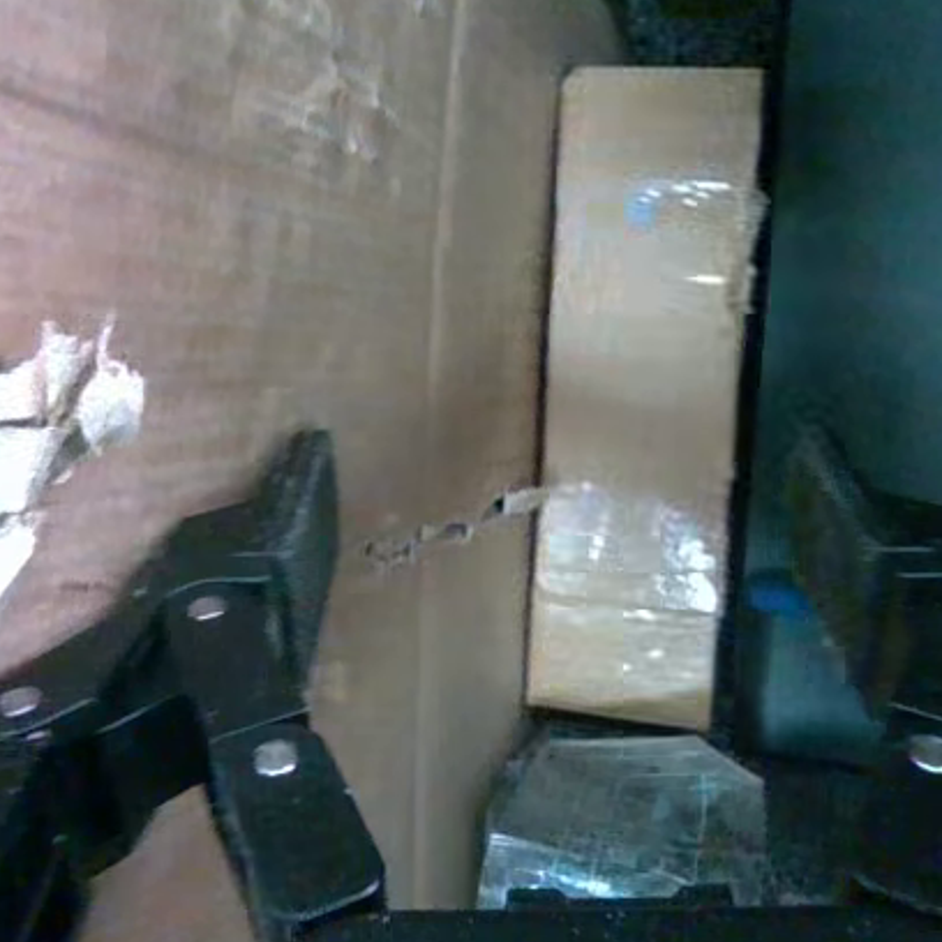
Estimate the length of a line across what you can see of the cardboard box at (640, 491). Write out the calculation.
Real size ≈ 18.1 cm
Edge pixels: (627, 720), (666, 70)
Apparent size = sqrt((666 - 627)^2 + (720 - 70)^2) = 651 px
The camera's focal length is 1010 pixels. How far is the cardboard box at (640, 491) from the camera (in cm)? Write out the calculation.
Depth = focal length * real size / apparent size = 1010 * 18.1 / 651 = 28.1 cm
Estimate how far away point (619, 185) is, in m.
0.273
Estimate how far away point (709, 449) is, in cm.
27.6
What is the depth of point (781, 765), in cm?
28.0
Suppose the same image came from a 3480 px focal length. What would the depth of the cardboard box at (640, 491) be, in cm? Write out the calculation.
Depth = focal length * real size / apparent size = 3480 * 18.1 / 651 = 96.8 cm
